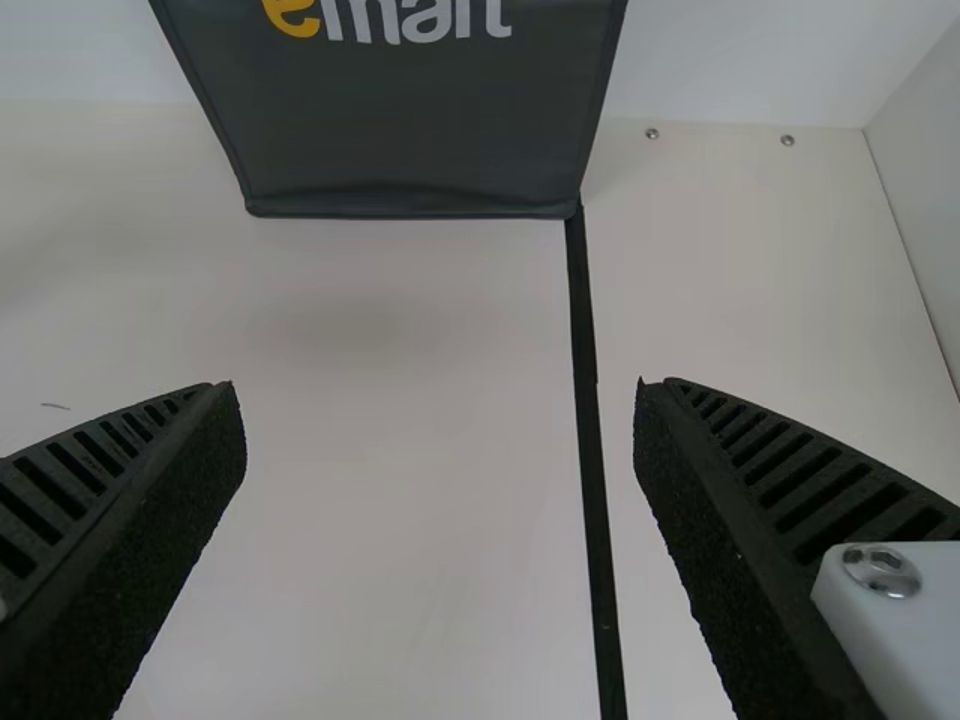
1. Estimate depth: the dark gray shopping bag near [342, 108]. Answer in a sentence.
The picture puts the dark gray shopping bag near [342, 108] at a depth of 41.4 centimetres.
